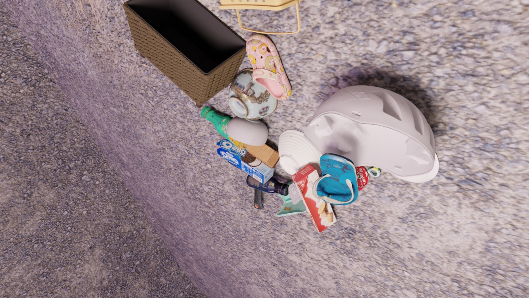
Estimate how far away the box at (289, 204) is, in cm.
132.6
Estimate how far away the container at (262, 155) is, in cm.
125.9
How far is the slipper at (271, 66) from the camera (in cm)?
102.1
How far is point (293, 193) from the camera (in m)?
1.249
